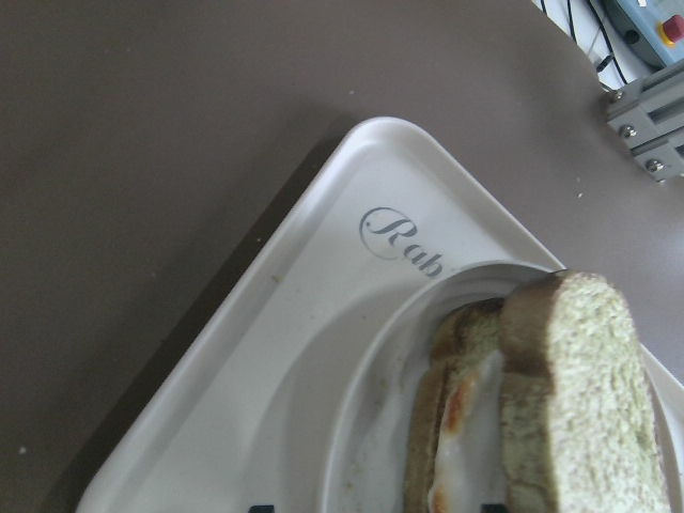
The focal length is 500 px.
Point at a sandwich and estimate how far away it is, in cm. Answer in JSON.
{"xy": [532, 417], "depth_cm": 16.3}
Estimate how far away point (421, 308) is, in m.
0.213
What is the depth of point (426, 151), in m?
0.239
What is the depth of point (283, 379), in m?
0.186
